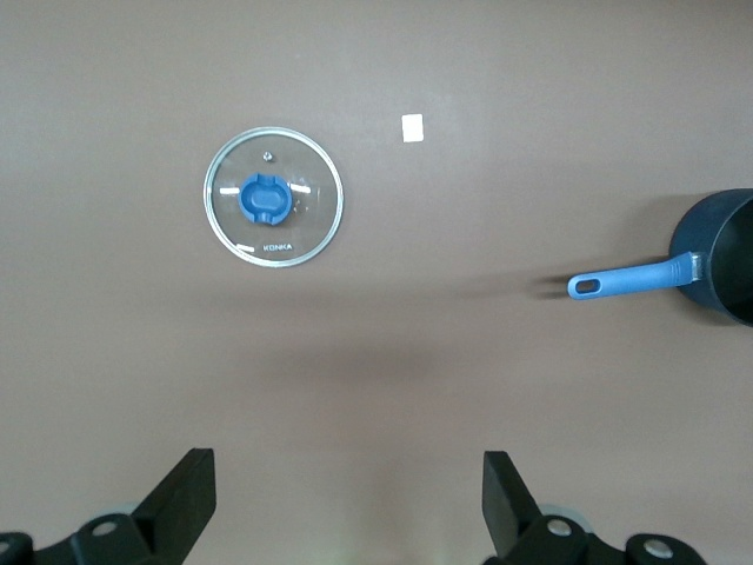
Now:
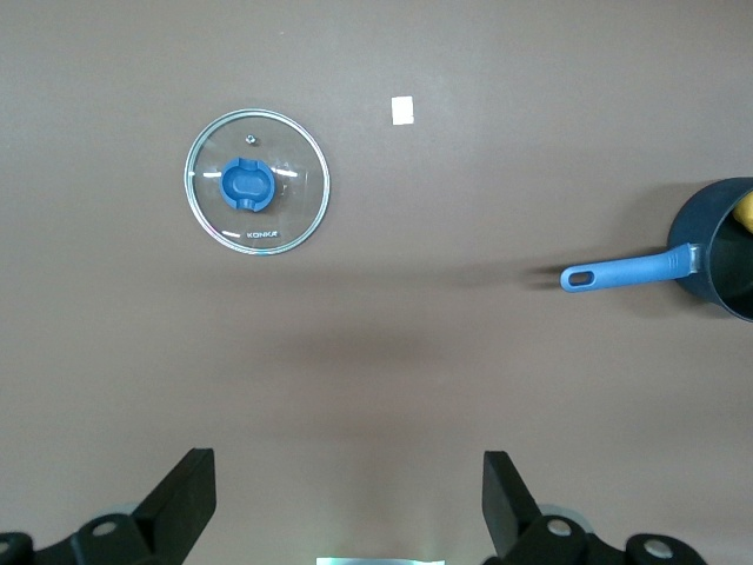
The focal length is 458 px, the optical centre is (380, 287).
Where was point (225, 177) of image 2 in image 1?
[244, 192]
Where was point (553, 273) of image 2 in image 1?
[560, 282]
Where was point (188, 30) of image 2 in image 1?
[209, 53]
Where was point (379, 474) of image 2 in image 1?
[391, 484]
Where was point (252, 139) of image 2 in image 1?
[269, 156]
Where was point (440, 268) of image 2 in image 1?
[450, 279]
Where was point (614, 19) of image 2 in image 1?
[613, 41]
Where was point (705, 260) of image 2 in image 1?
[706, 268]
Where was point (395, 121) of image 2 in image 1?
[406, 138]
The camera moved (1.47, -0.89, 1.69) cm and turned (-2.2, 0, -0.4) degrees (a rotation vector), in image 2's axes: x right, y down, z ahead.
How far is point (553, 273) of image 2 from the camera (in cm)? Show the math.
Same point in image 1: (560, 282)
Lens distortion: small
With the camera's turn undone = (560, 282) rotated by (2.2, 0, 0.4) degrees = (560, 266)
Disparity in x = 560 - 553 = 7 px, too small to triangulate
Depth by eye ~ 59.0 cm
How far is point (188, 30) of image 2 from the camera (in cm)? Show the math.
Same point in image 1: (209, 53)
Lens distortion: small
With the camera's turn undone = (209, 53) rotated by (2.2, 0, 0.4) degrees = (207, 29)
Disparity in x = 207 - 188 = 19 px
Pixels from centre = 207 - 380 = -173 px
Depth = (focal length * move right - pixels from centre * move ahead) / disparity = (458 * 1.47 - (-173) * 1.69) / 19 = (673.26 - (-292.37)) / 19 = 965.63 / 19 = 50.8 cm
